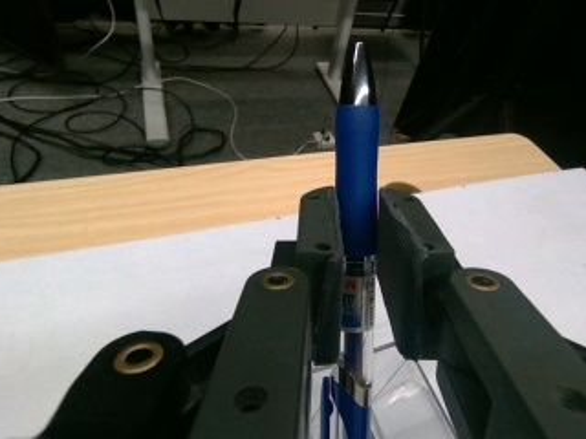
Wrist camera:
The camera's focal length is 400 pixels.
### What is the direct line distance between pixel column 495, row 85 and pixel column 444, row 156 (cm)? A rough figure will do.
92

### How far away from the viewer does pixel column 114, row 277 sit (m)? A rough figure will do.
0.29

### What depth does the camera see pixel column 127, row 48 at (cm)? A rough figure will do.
173

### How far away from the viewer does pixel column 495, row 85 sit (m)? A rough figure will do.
1.18

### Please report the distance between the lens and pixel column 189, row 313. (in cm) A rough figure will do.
28

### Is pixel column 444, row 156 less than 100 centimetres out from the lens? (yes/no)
Yes

